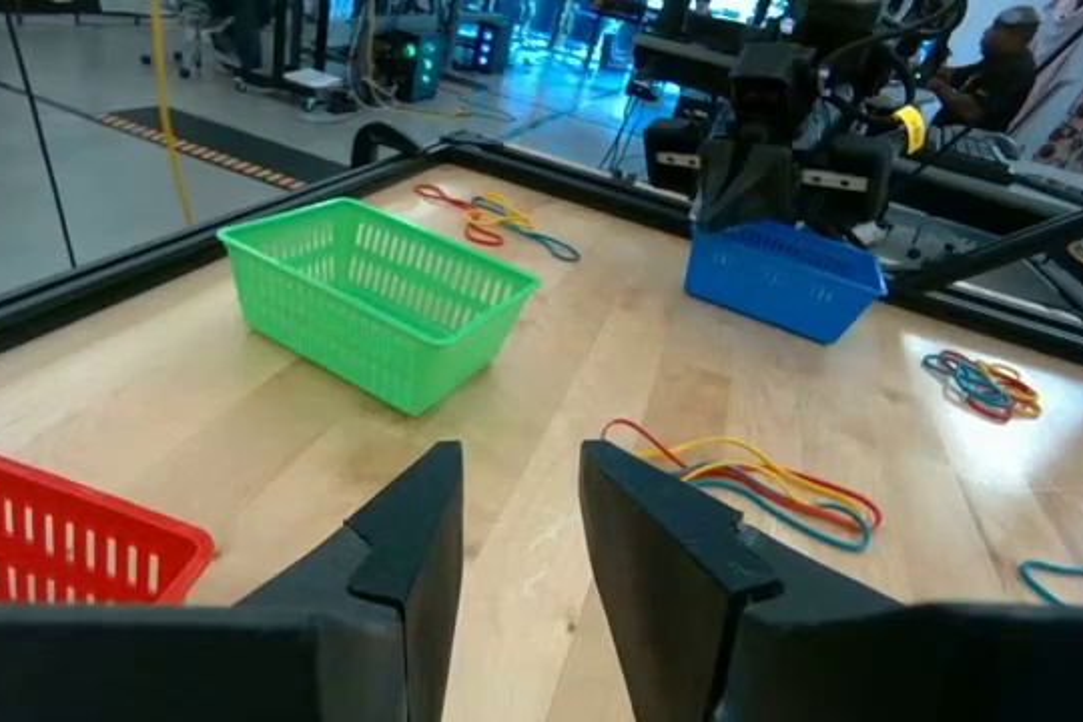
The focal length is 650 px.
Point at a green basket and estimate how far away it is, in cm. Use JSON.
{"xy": [382, 319], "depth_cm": 30.8}
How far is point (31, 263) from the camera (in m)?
2.160
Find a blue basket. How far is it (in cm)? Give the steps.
Pixel: (773, 271)
Edges: (692, 245), (866, 305)
Size in the image = √((866 - 692)² + (305 - 245)²) = 184 px
True size ≈ 13.7 cm
Depth = focal length × true size / size in the image = 650 × 13.7 / 184 = 48.4 cm
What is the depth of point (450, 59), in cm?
552.3
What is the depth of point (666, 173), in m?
0.571
